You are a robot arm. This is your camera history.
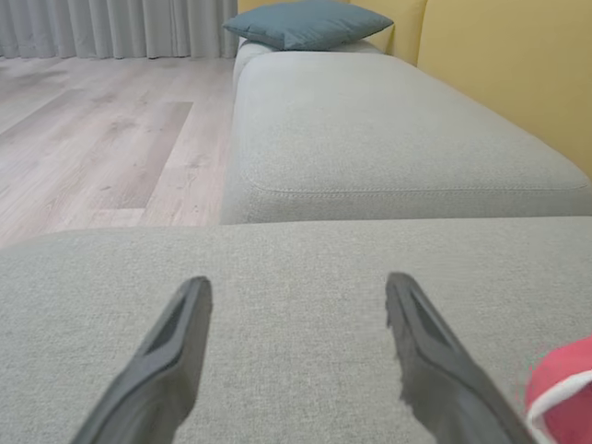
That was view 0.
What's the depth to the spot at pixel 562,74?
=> 81.5 centimeters
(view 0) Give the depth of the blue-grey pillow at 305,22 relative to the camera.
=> 161.4 centimeters
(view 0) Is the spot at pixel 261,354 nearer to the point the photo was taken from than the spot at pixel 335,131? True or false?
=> True
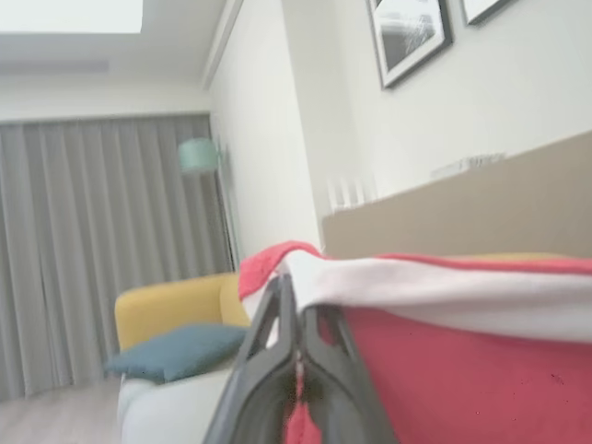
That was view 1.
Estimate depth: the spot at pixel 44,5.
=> 252.5 centimeters
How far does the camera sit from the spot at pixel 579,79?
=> 112.5 centimeters
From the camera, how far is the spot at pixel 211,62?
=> 346.2 centimeters
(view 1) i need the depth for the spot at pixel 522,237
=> 101.4 centimeters
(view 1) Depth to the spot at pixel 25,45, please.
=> 305.1 centimeters
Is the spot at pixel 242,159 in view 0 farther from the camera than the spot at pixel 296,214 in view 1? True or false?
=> False
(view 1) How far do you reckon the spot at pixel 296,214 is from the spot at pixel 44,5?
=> 184.0 centimeters
